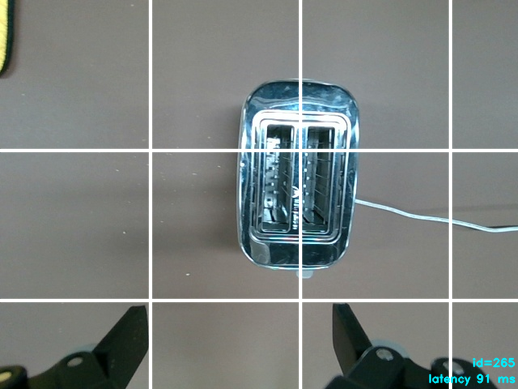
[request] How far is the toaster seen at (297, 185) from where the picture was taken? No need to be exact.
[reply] about 41cm
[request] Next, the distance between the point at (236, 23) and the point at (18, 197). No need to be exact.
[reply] about 51cm
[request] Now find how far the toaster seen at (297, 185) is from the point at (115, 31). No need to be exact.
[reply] about 42cm
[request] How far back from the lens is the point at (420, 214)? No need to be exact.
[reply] about 60cm
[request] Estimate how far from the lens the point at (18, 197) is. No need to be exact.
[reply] about 57cm
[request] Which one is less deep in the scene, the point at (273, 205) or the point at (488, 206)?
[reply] the point at (273, 205)
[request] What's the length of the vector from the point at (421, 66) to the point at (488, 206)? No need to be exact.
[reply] about 30cm
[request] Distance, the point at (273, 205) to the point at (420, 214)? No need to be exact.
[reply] about 30cm
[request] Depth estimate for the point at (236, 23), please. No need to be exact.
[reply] about 54cm
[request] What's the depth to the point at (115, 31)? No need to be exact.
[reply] about 54cm
